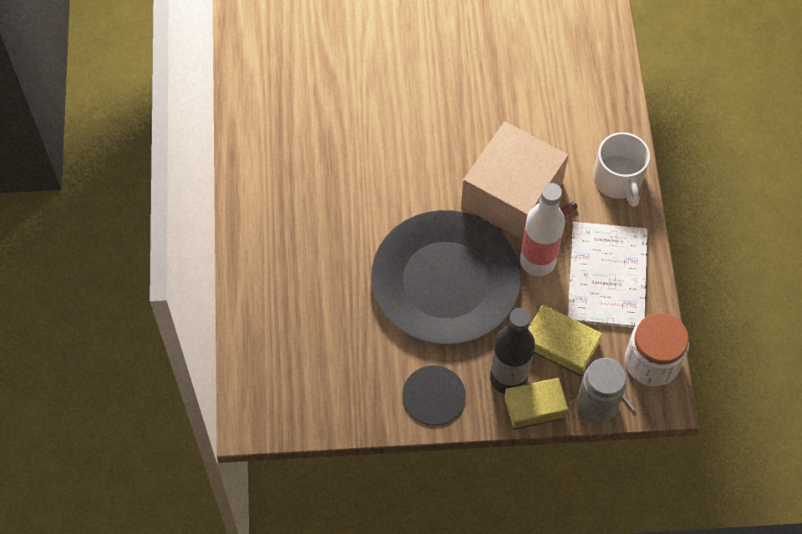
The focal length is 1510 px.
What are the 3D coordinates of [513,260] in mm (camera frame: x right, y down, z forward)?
(184, -10, 2472)

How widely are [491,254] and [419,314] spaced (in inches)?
6.34

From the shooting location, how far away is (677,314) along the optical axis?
2.45m

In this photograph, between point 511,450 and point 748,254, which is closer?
point 511,450

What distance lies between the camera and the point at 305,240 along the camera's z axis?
2.51 m

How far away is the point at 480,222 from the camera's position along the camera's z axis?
2503 mm

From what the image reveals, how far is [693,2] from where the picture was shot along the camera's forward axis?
3.49 m

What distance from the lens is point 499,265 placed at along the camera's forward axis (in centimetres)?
247.6

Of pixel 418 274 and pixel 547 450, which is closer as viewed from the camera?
pixel 418 274

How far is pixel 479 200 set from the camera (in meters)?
2.48

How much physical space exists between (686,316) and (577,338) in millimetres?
806

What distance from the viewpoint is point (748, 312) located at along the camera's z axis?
3.14m

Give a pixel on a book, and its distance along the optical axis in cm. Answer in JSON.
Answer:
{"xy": [607, 274], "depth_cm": 247.1}

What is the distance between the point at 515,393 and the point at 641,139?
49.5 cm

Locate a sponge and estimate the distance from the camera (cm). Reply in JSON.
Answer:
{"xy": [535, 404], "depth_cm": 233.8}

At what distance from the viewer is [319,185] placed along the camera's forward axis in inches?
100.51

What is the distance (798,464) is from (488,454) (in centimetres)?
61.6

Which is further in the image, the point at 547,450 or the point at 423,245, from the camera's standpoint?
the point at 547,450

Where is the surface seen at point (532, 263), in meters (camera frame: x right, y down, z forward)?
(0.214, -0.006, 2.444)
